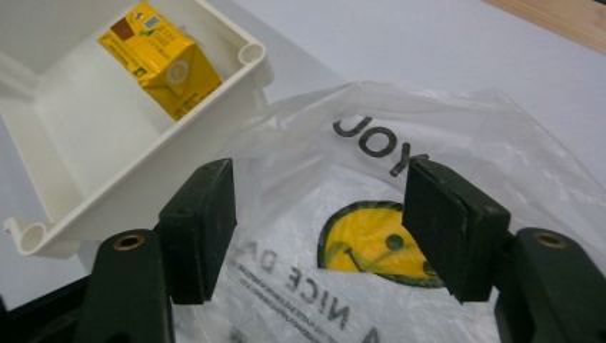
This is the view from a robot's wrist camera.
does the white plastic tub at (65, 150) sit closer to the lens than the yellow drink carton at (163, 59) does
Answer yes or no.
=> No.
